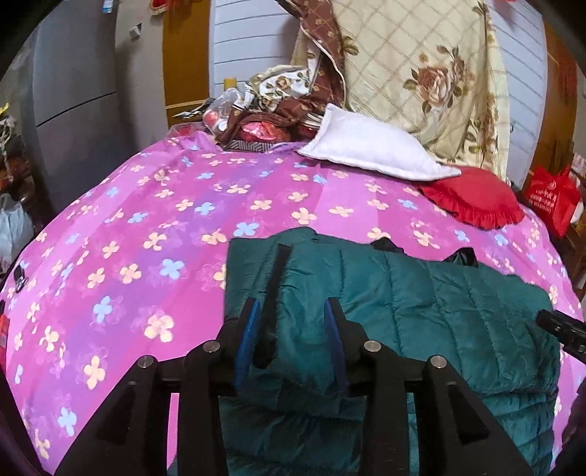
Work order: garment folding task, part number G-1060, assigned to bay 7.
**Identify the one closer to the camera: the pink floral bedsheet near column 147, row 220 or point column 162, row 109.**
The pink floral bedsheet near column 147, row 220

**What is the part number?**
G-1060

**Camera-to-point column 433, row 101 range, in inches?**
Approx. 23.0 inches

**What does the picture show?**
Black gripper fingers are in front of a dark green piece of fabric on a bed with a pink floral sheet.

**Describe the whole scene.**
A dark green piece of fabric, possibly a garment, lies on a bed covered with a pink floral sheet, with black gripper fingers in front of it. Behind it are a white pillow, a red cushion-like item and a patterned cloth. A cream floral fabric hangs at the back, and a tall grey cabinet stands on the left.

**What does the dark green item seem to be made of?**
Fabric

